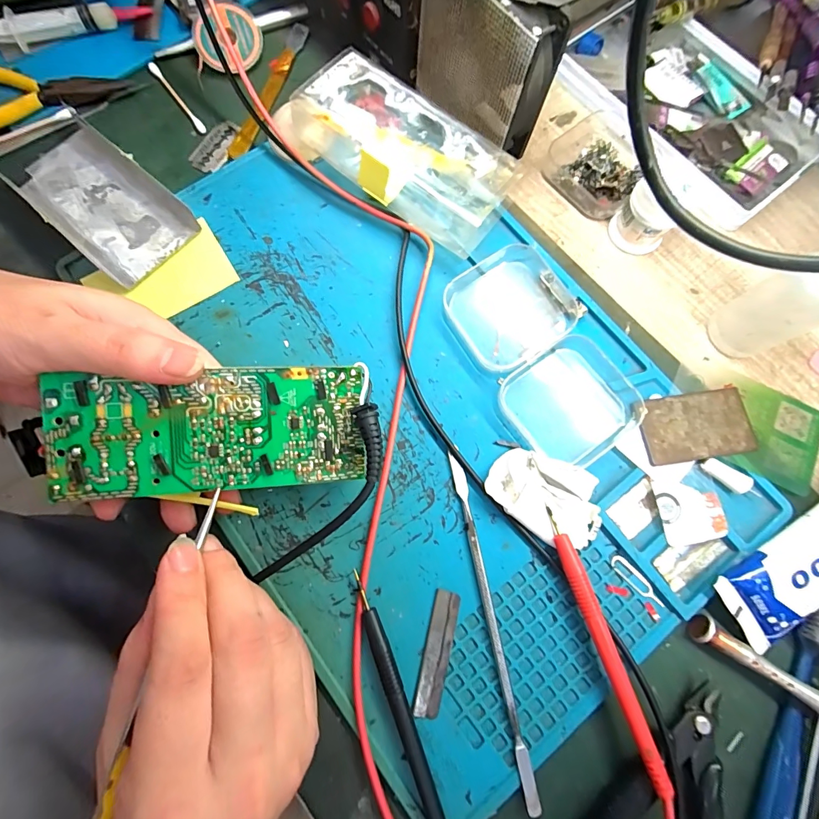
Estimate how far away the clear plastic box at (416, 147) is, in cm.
24.5
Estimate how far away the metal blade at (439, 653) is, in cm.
19.6
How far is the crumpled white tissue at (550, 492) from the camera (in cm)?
21.1
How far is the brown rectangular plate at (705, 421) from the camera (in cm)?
22.1
